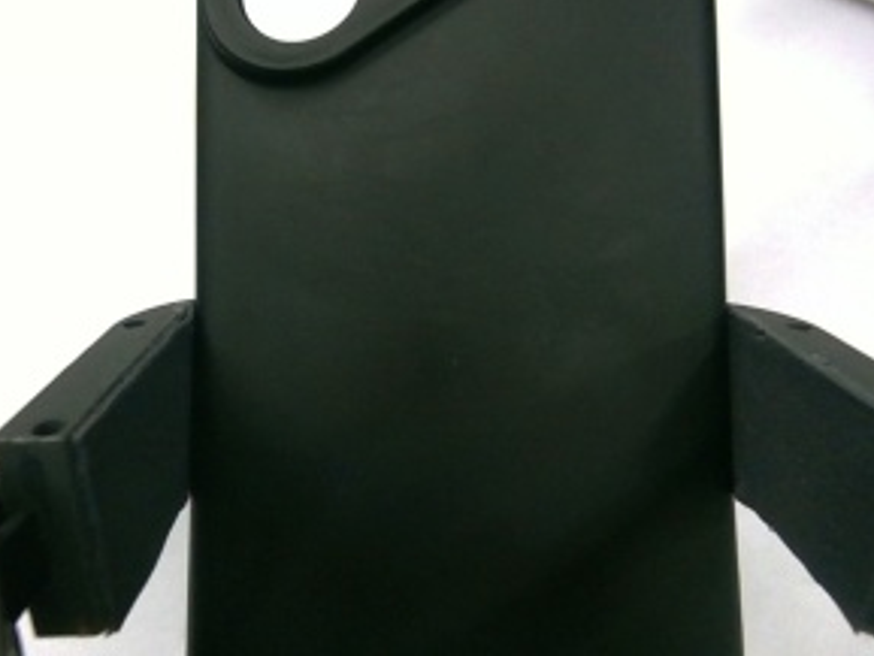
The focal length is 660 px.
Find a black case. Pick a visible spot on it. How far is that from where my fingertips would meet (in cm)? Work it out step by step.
Where the fingertips would meet: at (458, 337), depth ≈ 11.4 cm
Black case: at (461, 482), depth ≈ 8.6 cm
Ahead = object depth - fingertip depth = 8.6 - 11.4 = -2.8 cm
Right of the fingertips ≈ -0.2 cm
Down from the fingertips ≈ 1.7 cm
Total distance = √(ahead² + right² + down²) = √((-2.8)² + (-0.2)² + 1.7²) = 3.3 cm
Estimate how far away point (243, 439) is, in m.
0.087
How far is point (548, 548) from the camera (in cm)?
8.5
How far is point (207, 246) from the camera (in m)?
0.088
